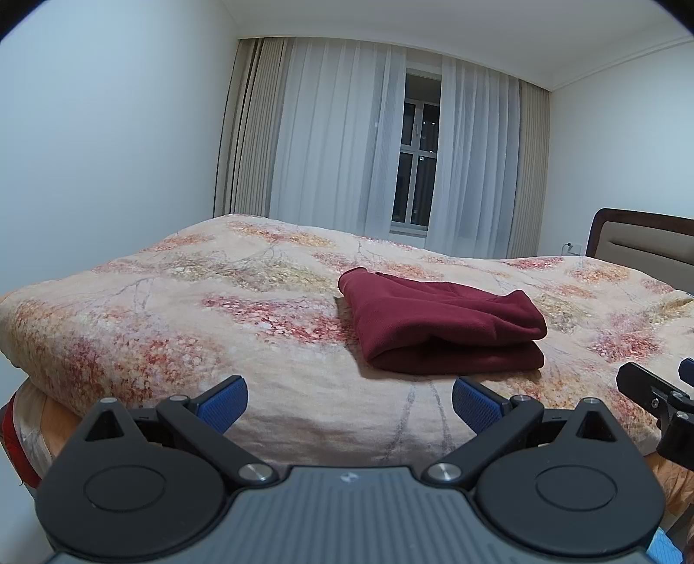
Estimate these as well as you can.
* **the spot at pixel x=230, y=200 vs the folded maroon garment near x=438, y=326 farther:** the spot at pixel x=230, y=200
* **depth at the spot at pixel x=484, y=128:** 2.64 m
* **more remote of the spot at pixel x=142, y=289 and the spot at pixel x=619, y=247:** the spot at pixel x=619, y=247
